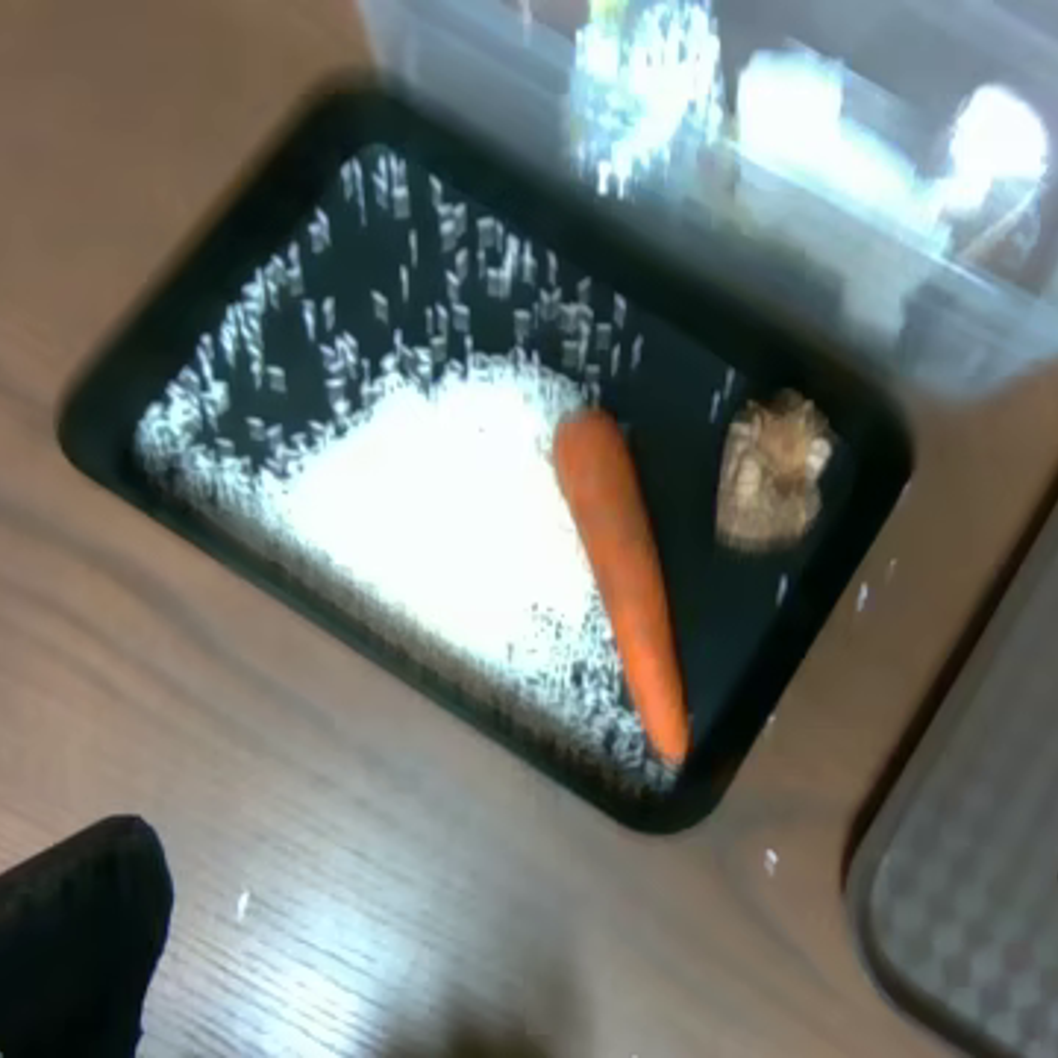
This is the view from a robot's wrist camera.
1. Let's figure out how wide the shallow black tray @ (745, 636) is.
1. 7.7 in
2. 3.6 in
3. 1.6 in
1
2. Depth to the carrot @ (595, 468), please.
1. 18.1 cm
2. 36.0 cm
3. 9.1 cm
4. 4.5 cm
2
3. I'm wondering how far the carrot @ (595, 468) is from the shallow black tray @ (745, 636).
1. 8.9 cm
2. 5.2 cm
1
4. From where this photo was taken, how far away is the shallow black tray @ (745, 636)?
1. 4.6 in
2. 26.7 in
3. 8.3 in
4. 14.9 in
4
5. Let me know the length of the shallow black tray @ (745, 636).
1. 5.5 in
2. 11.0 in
2
